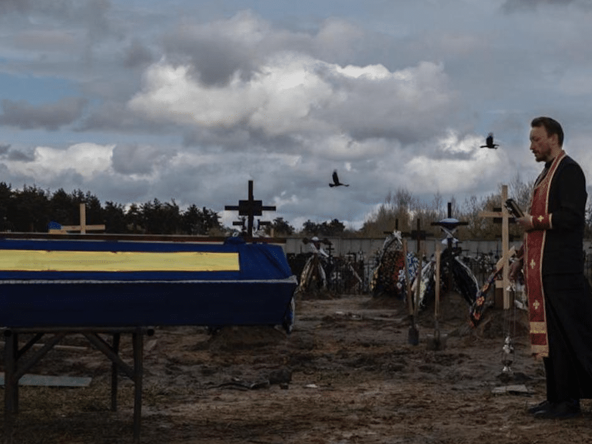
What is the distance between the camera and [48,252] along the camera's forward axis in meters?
7.26

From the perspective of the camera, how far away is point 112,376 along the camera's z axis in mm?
8707

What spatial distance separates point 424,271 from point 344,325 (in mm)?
2342

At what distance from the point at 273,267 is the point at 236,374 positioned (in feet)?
16.3

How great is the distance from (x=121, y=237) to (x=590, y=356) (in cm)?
396

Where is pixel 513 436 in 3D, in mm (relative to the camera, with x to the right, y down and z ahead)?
(1688, 1662, 7625)

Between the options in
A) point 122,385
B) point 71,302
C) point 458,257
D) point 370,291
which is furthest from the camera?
point 370,291

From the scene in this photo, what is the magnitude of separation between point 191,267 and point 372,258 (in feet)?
108

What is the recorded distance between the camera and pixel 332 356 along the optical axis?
14.3 m

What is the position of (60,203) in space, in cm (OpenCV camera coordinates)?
(-1435, -110, 5944)

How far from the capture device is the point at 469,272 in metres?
21.9

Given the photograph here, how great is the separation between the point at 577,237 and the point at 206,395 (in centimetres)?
427

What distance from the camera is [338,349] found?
15561 mm

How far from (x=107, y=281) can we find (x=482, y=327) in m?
9.45

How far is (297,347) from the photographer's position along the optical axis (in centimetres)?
1544

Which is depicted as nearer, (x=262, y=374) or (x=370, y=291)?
(x=262, y=374)

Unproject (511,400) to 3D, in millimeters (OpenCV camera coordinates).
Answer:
(2132, 1769, 9718)

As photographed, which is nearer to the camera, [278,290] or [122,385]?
[278,290]

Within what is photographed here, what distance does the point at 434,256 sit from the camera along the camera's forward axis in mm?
20981

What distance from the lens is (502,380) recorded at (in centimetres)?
1139

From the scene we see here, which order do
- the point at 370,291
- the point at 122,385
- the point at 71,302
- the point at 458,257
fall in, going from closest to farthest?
the point at 71,302, the point at 122,385, the point at 458,257, the point at 370,291

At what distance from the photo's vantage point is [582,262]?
27.7 feet

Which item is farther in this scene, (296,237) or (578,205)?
(296,237)
